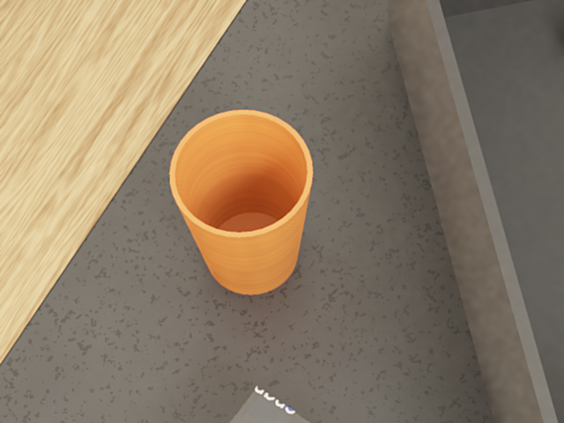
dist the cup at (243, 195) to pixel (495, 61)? 0.20 m
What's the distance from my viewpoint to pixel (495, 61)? 1.27 m
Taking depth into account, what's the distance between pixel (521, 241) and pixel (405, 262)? 0.07 m
